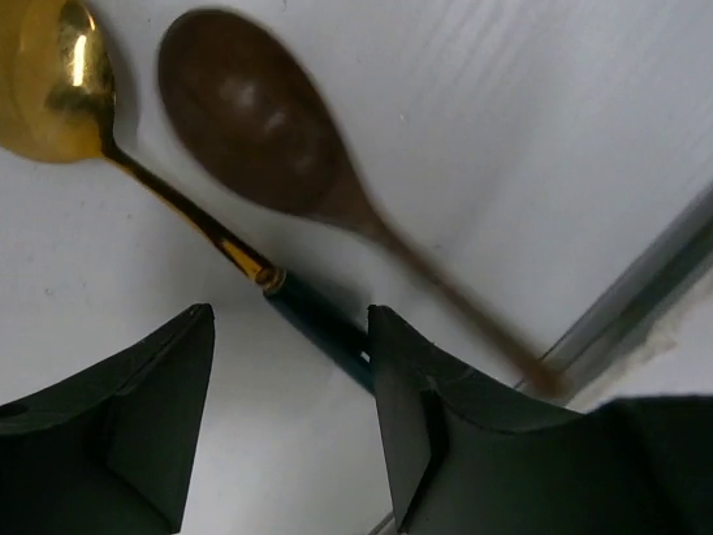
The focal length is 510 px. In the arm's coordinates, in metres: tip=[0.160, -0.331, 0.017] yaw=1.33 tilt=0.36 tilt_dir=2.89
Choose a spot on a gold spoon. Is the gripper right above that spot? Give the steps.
Gold spoon: at (12, 38)
Where the gripper would land: (286, 315)
Error right in the picture ~ -0.056 m
Error up in the picture ~ 0.076 m
Picture right, in the arm's axes = (cos(yaw), sin(yaw)) = (cos(1.33), sin(1.33)) = (0.238, 0.971)
Picture up, in the arm's axes = (-sin(yaw), cos(yaw)) = (-0.971, 0.238)
Move = error right * picture right + error up * picture up = -0.056 * (0.238, 0.971) + 0.076 * (-0.971, 0.238) = (-0.087, -0.036) m
New position = tip + move = (0.160, -0.331) + (-0.087, -0.036) = (0.073, -0.367) m
Distance to move = sqrt((-0.087)**2 + (-0.036)**2) = 0.094 m
Lined up (within 0.02 m)? 0.094 >= 0.02, so no
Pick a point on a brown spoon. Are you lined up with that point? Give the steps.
Brown spoon: at (246, 109)
Where the gripper would land: (286, 315)
Error right in the picture ~ -0.007 m
Error up in the picture ~ 0.061 m
Picture right, in the arm's axes = (cos(yaw), sin(yaw)) = (cos(1.33), sin(1.33)) = (0.238, 0.971)
Picture up, in the arm's axes = (-sin(yaw), cos(yaw)) = (-0.971, 0.238)
Move = error right * picture right + error up * picture up = -0.007 * (0.238, 0.971) + 0.061 * (-0.971, 0.238) = (-0.061, 0.008) m
New position = tip + move = (0.160, -0.331) + (-0.061, 0.008) = (0.099, -0.323) m
Distance to move = sqrt((-0.061)**2 + 0.008**2) = 0.062 m
Lined up (within 0.02 m)? 0.062 >= 0.02, so no
